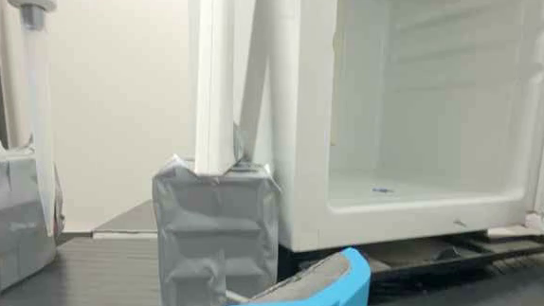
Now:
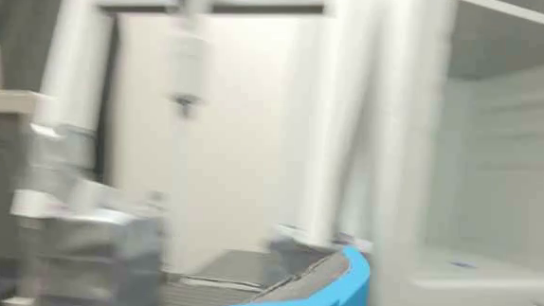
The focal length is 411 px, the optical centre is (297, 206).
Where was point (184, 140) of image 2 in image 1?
[40, 58]
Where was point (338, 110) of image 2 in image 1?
[227, 11]
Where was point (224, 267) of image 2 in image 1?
[141, 218]
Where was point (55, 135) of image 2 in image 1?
out of view
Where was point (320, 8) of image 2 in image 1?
out of view
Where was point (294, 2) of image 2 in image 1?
out of view
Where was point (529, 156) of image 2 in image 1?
[449, 75]
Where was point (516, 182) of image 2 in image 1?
[437, 104]
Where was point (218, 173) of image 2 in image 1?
[135, 120]
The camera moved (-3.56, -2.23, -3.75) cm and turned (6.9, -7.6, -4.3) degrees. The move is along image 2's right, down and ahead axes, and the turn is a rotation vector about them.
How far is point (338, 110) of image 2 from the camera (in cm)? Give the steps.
Match in image 1: (227, 11)
Lens distortion: small
Corrected for the turn = (227, 11) rotated by (-6.9, 7.6, 4.3) degrees = (296, 68)
Shift in x = 296 - 338 = -42 px
Pixels from centre = 296 - 297 = -1 px
Depth = (focal length * move right - pixels from centre * move ahead) / shift = (411 * (-3.56) - (-1) * (-3.75)) / (-42) = (-1463.16 - 3.75) / (-42) = -1466.91 / (-42) = 34.9 cm
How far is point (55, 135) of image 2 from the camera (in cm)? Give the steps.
Match in image 1: out of view, so can't triangulate
Depth by eye ~ 39.6 cm
